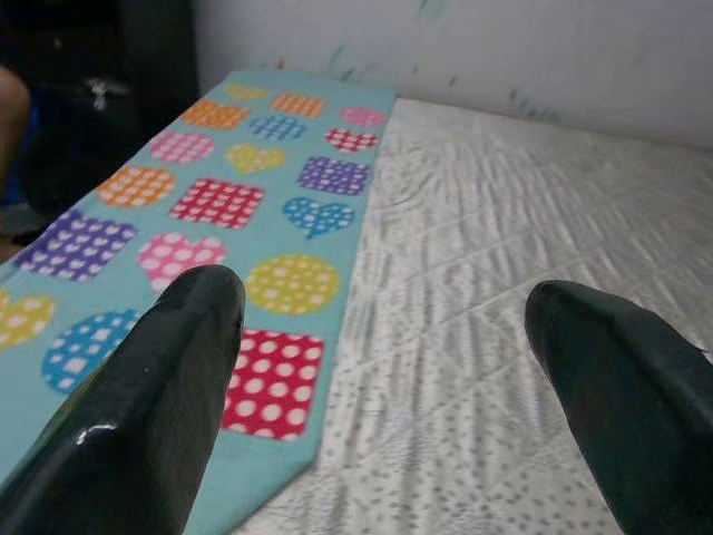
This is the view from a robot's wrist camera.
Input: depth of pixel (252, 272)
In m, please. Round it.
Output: 0.67 m
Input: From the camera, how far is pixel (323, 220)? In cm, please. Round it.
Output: 80 cm
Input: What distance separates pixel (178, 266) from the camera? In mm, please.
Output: 662 mm
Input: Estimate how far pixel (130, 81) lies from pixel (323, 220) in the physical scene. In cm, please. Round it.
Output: 71 cm
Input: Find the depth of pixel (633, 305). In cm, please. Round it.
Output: 8 cm
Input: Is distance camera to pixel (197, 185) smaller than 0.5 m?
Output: no
